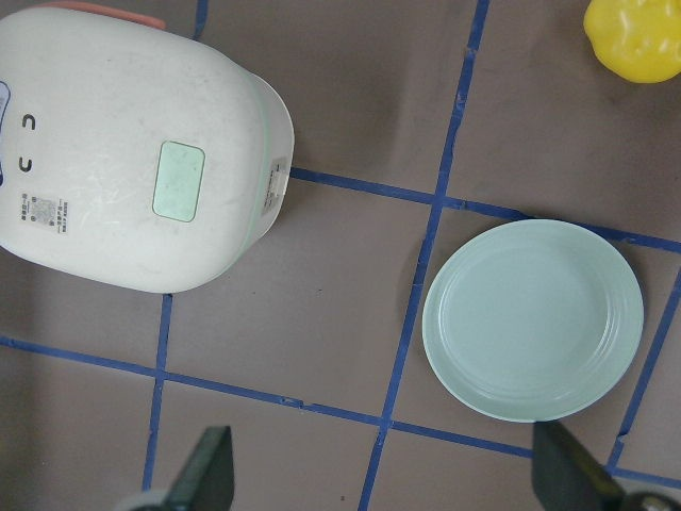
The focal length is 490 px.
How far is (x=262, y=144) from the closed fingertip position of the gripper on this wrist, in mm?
205

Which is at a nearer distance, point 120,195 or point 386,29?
point 120,195

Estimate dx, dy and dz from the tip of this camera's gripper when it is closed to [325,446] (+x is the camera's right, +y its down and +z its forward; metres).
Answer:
(-0.034, 0.151, 0.374)

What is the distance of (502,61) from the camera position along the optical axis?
0.432 m

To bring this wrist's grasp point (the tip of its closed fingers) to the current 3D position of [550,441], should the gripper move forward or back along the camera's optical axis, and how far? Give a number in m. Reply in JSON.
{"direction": "back", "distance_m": 0.025}

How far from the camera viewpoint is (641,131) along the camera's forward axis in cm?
43.5

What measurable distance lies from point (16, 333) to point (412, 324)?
428mm

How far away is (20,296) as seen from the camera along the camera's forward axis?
0.523 m

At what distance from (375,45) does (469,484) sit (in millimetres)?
458

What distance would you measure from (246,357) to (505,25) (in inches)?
15.84

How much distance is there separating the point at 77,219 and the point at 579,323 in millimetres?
435

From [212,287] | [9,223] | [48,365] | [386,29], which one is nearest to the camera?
[9,223]

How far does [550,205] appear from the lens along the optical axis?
457mm

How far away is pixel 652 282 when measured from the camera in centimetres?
46.5

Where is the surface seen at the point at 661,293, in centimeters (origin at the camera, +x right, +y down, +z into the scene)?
(30.0, 3.9, 46.7)

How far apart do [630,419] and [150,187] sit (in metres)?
0.501

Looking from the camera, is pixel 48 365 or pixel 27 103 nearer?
pixel 27 103

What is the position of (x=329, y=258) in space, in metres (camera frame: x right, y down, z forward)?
(-0.017, 0.006, 0.485)

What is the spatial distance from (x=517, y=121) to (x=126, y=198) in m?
0.333

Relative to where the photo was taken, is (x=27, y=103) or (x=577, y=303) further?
(x=577, y=303)

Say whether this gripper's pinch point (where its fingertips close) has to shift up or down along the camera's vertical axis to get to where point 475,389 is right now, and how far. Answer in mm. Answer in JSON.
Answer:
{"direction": "down", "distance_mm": 77}

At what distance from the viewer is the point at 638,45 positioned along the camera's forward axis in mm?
381

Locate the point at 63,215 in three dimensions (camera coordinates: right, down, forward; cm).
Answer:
(-17.3, -2.2, 30.0)

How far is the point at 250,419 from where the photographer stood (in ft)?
1.751

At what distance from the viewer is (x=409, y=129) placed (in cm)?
45.2

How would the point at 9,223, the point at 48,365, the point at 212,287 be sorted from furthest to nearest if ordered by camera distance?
the point at 48,365 → the point at 212,287 → the point at 9,223

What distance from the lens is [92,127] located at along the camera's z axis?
0.286 meters
